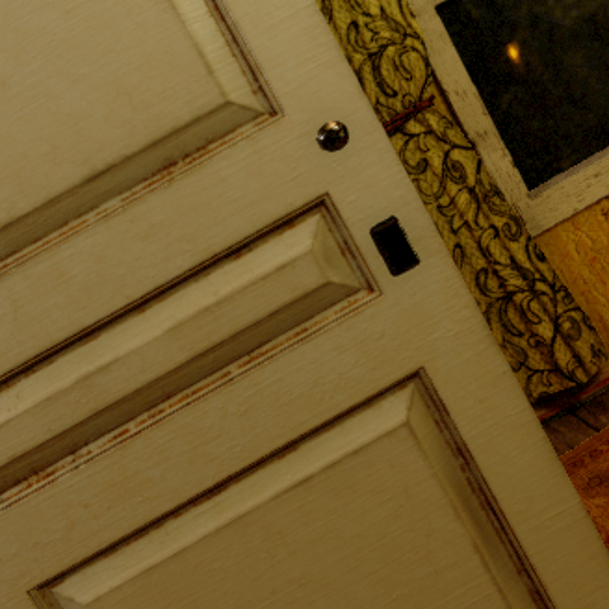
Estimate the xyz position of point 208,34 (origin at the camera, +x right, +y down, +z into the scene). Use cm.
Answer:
(-17, -47, 97)

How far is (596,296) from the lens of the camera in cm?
208

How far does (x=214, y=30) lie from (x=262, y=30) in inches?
3.4

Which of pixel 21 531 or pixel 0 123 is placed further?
pixel 21 531

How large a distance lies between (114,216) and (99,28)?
32cm

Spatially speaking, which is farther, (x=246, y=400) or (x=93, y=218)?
(x=246, y=400)

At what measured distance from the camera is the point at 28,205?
0.99m

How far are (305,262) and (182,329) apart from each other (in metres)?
0.25

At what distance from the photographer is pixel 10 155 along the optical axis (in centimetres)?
97

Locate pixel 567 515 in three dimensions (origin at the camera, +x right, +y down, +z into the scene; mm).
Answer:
(492, 386, 1224)

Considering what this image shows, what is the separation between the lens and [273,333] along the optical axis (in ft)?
3.62

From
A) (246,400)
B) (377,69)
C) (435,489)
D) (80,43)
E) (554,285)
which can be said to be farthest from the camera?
(554,285)

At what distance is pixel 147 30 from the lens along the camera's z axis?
95 centimetres

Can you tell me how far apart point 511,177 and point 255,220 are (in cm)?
122

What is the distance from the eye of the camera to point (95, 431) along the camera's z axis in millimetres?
1099

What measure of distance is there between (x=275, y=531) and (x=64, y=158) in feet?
2.55

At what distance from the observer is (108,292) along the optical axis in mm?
1035

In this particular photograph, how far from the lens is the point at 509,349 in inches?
78.2

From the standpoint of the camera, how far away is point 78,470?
110 cm

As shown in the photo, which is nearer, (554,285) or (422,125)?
(422,125)

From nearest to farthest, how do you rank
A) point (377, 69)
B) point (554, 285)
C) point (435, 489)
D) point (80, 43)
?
point (80, 43), point (435, 489), point (377, 69), point (554, 285)

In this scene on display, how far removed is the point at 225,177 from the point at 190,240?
13cm

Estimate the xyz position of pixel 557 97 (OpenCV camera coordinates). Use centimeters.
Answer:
(86, -72, 201)
